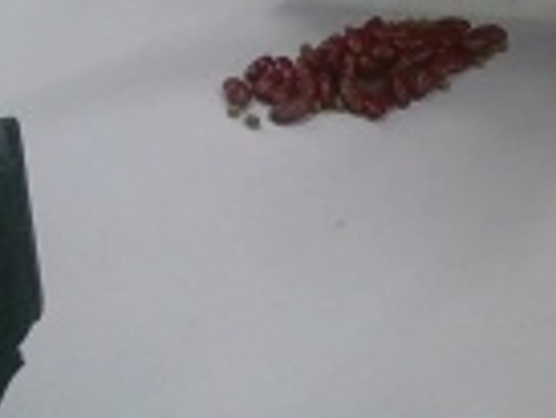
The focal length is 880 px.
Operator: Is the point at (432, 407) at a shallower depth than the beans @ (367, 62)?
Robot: Yes
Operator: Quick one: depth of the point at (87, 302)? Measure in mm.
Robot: The camera is 244mm from the point at (87, 302).
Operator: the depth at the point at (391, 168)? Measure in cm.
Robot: Approximately 29.9cm.
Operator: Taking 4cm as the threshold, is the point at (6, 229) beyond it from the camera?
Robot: Yes
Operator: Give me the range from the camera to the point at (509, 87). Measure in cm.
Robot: 34.8cm or so.
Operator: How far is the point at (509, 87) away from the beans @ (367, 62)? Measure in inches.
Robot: approx 2.3in
